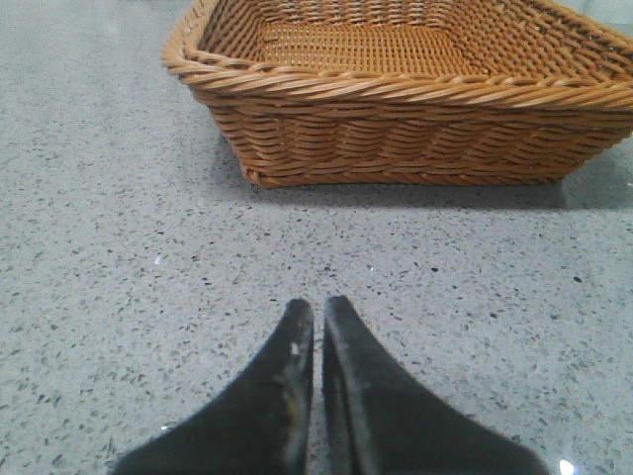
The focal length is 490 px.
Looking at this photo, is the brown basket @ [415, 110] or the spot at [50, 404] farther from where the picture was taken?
The brown basket @ [415, 110]

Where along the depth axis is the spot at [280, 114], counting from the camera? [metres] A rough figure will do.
About 0.20 metres

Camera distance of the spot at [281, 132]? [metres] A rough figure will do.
About 0.21 metres

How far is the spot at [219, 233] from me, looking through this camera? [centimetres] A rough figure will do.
About 21 centimetres

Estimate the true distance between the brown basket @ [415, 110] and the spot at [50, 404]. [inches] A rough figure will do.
About 6 inches

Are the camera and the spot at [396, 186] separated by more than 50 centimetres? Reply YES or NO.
NO

